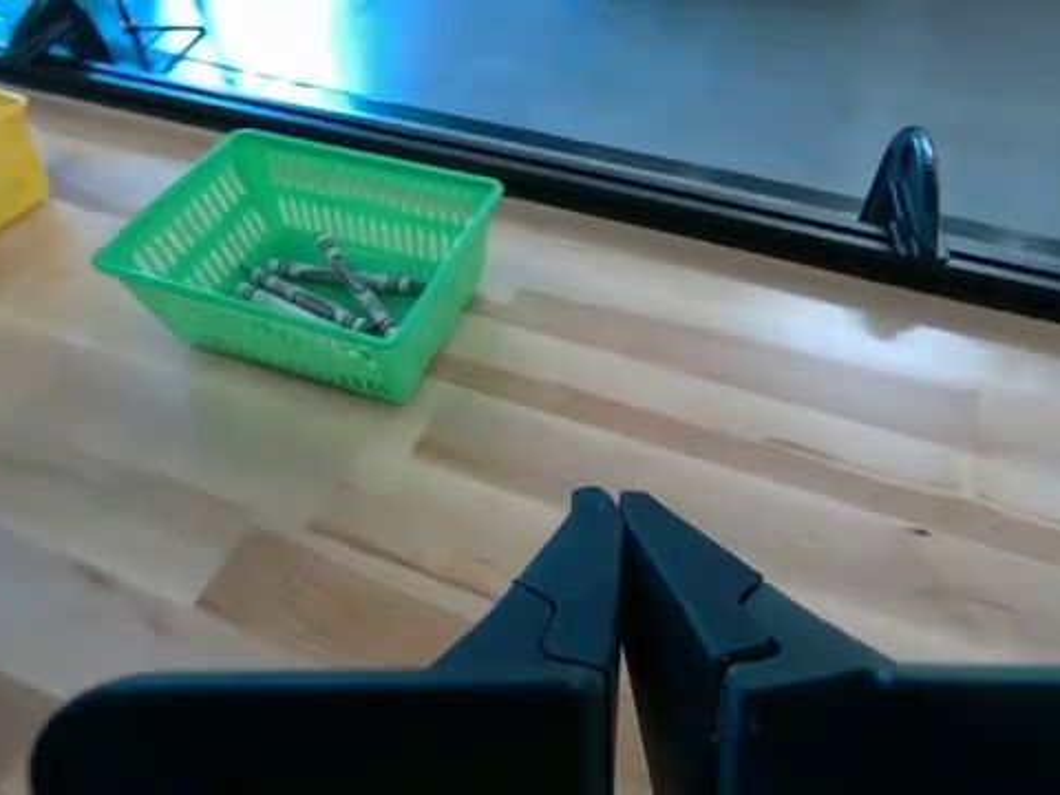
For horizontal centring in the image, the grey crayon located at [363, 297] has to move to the right.
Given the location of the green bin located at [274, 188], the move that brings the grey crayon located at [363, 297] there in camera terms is 5.5 cm left, 6.2 cm up and 2.8 cm forward.
